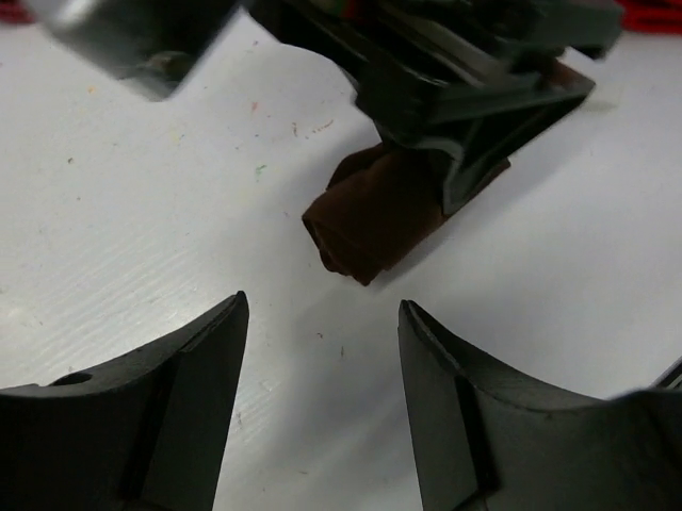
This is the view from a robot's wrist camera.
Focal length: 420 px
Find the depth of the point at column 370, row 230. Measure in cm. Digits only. 17.8
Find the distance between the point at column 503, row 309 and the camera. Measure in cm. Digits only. 21.7
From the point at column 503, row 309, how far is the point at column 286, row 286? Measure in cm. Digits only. 11.4
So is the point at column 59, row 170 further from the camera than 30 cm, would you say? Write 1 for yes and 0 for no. 0
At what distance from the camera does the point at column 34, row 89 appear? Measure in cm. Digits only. 23.3
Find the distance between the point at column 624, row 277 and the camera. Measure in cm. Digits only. 22.3
